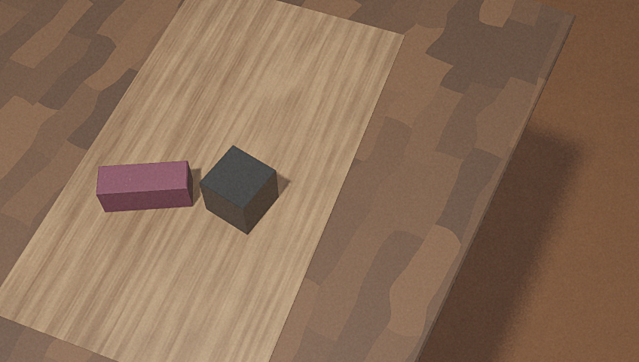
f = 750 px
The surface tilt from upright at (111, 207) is 0 degrees.
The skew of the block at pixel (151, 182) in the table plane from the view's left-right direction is 4 degrees.
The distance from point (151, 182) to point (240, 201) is 3.1 inches.
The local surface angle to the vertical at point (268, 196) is 0 degrees.
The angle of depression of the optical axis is 58 degrees.
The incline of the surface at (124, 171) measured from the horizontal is 0 degrees.
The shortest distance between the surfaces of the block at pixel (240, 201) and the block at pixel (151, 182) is 0.5 inches.
